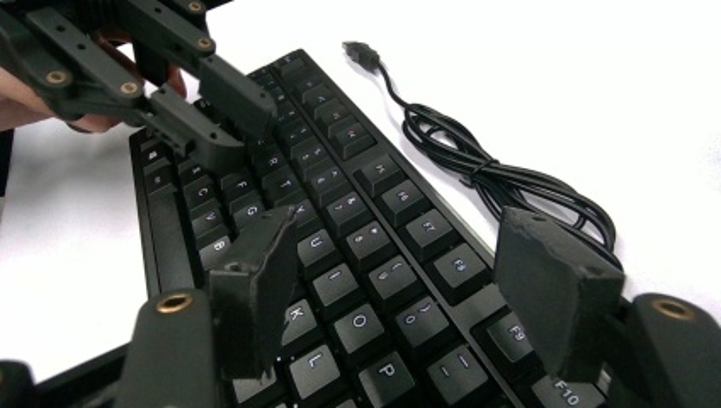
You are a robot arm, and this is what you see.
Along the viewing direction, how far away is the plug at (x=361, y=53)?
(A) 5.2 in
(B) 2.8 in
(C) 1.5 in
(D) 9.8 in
(D)
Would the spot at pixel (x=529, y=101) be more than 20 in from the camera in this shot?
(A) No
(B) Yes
(A)
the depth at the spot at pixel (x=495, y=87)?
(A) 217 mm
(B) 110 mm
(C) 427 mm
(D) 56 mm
(A)
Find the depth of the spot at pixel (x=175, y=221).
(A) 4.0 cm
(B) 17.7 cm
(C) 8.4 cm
(B)
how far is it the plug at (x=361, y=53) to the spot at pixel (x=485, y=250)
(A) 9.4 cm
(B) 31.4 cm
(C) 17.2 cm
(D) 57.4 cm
(C)
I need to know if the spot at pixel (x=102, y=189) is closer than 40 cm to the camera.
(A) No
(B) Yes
(B)
